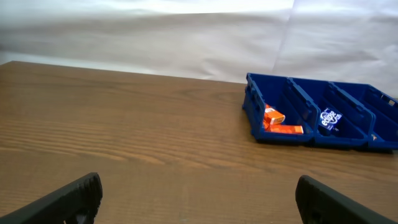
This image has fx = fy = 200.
Question: How deep is the tray at pixel (281, 134) relative to the fingertips, in the gripper's pointing direction?
Answer: 242 millimetres.

Question: Lateral offset, tool tip to the tray at pixel (281, 134)?
Answer: 138 millimetres to the right.

